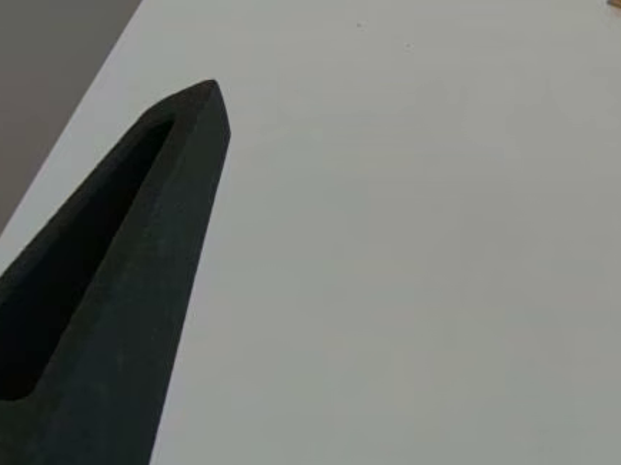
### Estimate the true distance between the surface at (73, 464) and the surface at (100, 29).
roughly 86.3 cm

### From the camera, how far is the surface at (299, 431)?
roughly 35.0 cm

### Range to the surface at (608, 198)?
roughly 40.1 cm

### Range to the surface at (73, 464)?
roughly 8.1 cm

